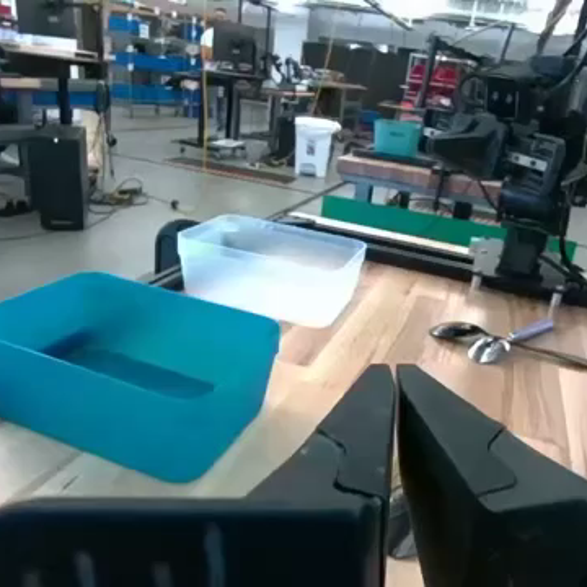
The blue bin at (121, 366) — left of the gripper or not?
Yes.

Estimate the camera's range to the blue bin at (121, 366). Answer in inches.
Relative to the camera, the blue bin at (121, 366) sits at a depth of 17.2 in.

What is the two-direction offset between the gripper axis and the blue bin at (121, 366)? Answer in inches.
The in-plane displacement from the gripper axis to the blue bin at (121, 366) amounts to 7.8 in left and 5.8 in down.

